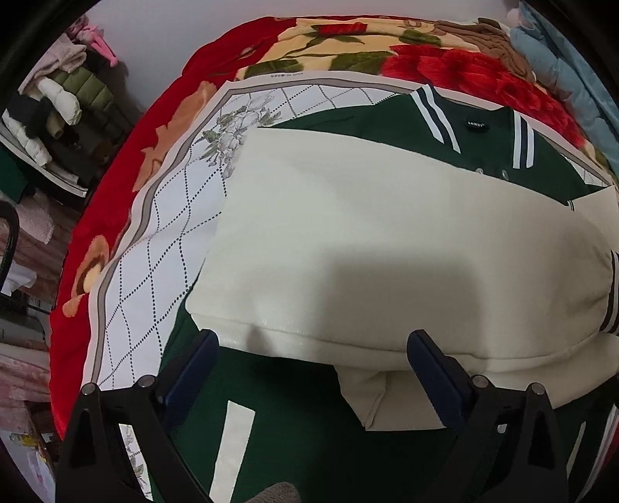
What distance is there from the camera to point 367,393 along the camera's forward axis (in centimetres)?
13.9

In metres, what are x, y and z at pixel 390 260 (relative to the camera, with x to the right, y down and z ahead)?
(0.058, -0.001, 0.161)

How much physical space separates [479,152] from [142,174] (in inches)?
18.17

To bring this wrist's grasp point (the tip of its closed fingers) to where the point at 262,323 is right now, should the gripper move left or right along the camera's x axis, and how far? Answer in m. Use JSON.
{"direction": "left", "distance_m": 0.033}

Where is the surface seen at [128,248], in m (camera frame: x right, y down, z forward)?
(-0.236, -0.018, 0.238)

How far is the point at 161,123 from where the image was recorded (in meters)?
0.319

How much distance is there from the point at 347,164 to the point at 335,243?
79 millimetres

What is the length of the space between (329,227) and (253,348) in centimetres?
10.6

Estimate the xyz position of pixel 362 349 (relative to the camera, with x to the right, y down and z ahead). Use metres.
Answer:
(0.035, 0.057, 0.144)

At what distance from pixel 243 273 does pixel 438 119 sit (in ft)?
0.895

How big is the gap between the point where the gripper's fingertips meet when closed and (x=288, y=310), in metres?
0.033

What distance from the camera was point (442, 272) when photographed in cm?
15.3

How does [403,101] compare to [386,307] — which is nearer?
[386,307]

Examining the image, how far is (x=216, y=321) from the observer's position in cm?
16.6

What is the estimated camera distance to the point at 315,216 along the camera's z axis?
0.602 feet

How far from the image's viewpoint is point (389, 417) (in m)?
0.130

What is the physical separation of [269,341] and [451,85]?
429mm

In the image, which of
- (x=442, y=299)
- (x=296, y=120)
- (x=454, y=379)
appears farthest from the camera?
(x=296, y=120)

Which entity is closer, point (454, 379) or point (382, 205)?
point (454, 379)

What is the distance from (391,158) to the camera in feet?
0.632

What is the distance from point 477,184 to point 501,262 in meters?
0.081

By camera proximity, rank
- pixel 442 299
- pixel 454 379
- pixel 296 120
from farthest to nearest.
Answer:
pixel 296 120 → pixel 442 299 → pixel 454 379

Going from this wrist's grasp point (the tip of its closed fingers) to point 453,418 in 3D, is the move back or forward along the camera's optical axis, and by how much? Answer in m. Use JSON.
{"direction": "back", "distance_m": 0.075}

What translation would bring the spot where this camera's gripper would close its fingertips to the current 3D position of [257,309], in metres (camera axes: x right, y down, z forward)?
(-0.037, -0.001, 0.033)

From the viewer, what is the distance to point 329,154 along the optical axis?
20.1 cm

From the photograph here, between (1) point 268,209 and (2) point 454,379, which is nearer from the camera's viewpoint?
(2) point 454,379

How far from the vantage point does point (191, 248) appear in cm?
21.0
